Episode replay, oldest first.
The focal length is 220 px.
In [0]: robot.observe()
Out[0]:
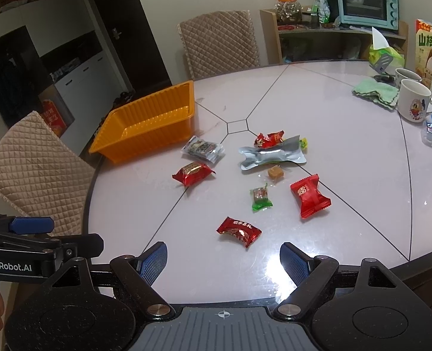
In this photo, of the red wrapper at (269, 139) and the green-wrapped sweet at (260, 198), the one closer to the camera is the green-wrapped sweet.
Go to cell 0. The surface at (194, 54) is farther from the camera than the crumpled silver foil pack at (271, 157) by 85 centimeters.
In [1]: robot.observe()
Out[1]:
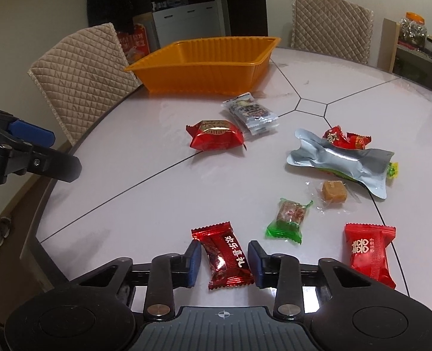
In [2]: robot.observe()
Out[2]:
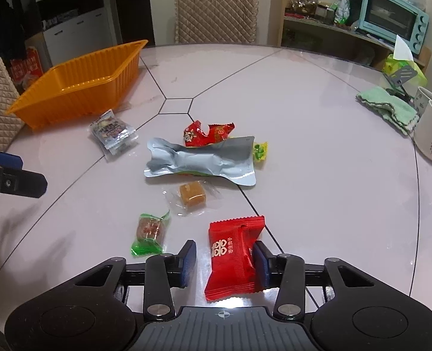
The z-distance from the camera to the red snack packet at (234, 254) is 15 centimeters.
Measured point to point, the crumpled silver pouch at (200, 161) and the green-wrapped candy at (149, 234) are 9 centimeters apart.
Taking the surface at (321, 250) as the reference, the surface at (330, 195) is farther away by 4 centimeters.
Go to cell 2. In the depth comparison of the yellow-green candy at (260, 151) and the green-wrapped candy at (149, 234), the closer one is the green-wrapped candy.
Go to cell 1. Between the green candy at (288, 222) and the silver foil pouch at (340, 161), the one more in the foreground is the green candy.
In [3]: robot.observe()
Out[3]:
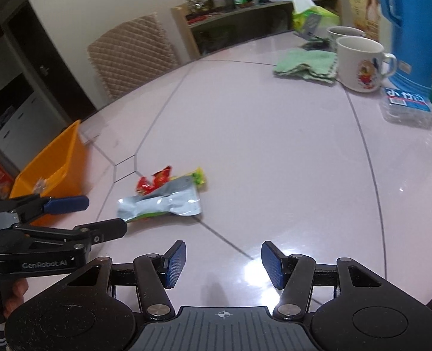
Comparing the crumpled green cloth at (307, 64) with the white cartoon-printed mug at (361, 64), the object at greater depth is the crumpled green cloth.
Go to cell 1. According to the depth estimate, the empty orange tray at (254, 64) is 29 centimeters from the camera.
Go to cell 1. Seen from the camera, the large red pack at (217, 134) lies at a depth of 24 centimeters.
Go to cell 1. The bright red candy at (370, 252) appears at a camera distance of 12 centimeters.
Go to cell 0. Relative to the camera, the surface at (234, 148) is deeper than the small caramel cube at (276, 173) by 9 centimeters.
